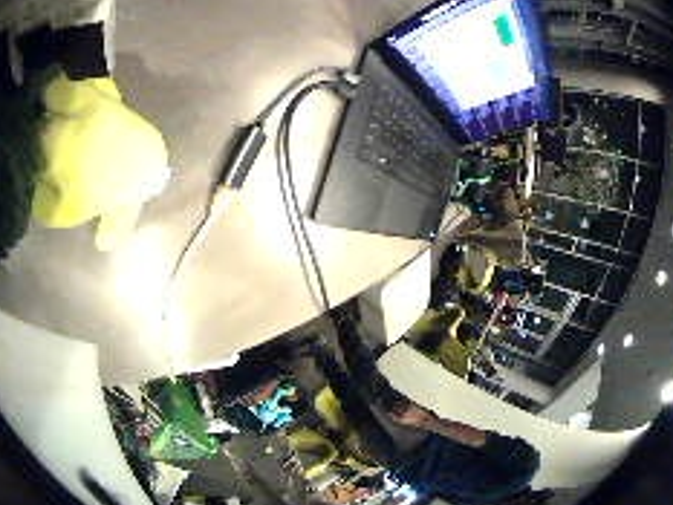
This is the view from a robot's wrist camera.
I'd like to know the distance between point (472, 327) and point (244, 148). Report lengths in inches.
Roughly 164.0 inches.
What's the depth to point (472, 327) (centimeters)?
It's about 330.4 centimeters away.
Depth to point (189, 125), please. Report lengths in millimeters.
It's roughly 142 millimeters from the lens.
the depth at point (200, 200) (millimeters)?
178 millimeters.
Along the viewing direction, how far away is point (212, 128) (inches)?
Depth: 6.1 inches.
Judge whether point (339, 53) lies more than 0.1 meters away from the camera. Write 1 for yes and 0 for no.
1
